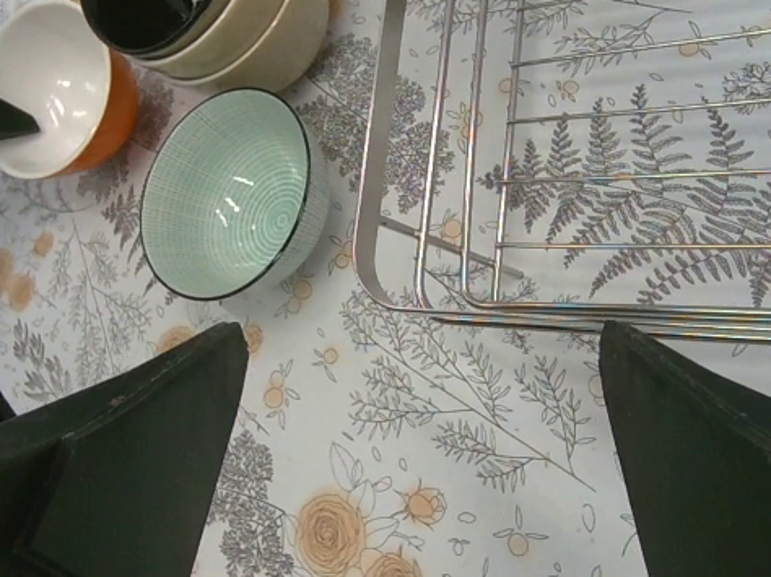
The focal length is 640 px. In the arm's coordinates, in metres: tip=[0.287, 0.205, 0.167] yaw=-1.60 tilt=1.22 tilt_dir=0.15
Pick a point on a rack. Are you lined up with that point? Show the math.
Rack: at (674, 138)
Where the gripper would land if it went straight down: (576, 393)
Error right in the image: about 0.053 m
Error up in the image: about 0.110 m
Image right, in the arm's axes = (cos(yaw), sin(yaw)) = (cos(-1.60), sin(-1.60)) = (-0.029, -1.000)
Image up, in the arm's axes = (-sin(yaw), cos(yaw)) = (1.000, -0.029)
Move = error right * image right + error up * image up = 0.053 * (-0.029, -1.000) + 0.110 * (1.000, -0.029) = (0.108, -0.056) m
Goal = tip + move = (0.287, 0.205) + (0.108, -0.056) = (0.395, 0.149) m
Distance to move = sqrt(0.108^2 + (-0.056)^2) = 0.122 m
Lined up (within 0.02 m)? 0.122 >= 0.02, so no
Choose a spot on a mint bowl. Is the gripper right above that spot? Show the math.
Mint bowl: at (236, 187)
Where the gripper would land if it went straight down: (576, 393)
Error right in the image: about -0.180 m
Error up in the image: about 0.121 m
Image right, in the arm's axes = (cos(yaw), sin(yaw)) = (cos(-1.60), sin(-1.60)) = (-0.029, -1.000)
Image up, in the arm's axes = (-sin(yaw), cos(yaw)) = (1.000, -0.029)
Move = error right * image right + error up * image up = -0.180 * (-0.029, -1.000) + 0.121 * (1.000, -0.029) = (0.126, 0.176) m
Goal = tip + move = (0.287, 0.205) + (0.126, 0.176) = (0.413, 0.381) m
Distance to move = sqrt(0.126^2 + 0.176^2) = 0.216 m
Lined up (within 0.02 m)? 0.216 >= 0.02, so no
